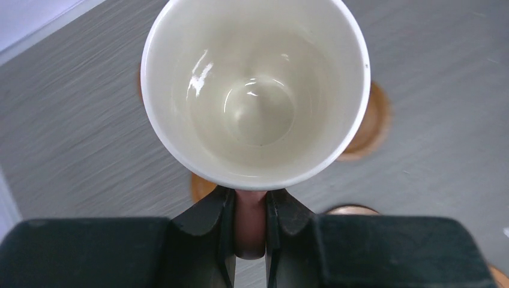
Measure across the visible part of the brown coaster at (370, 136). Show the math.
True size ≈ 8.8 cm
Opposite edges: (356, 159), (385, 94)
Size in pixels = √((385 − 356)² + (159 − 94)²) = 71 px
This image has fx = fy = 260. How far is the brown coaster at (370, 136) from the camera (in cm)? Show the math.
Depth = focal length × true size ÷ size in pixels = 260 × 8.8 ÷ 71 = 32.2 cm
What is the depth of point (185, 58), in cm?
10.8
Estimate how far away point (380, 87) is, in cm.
31.9
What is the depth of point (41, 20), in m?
0.38
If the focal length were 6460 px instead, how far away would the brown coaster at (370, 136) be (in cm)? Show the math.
Depth = focal length × true size ÷ size in pixels = 6460 × 8.8 ÷ 71 = 800.7 cm
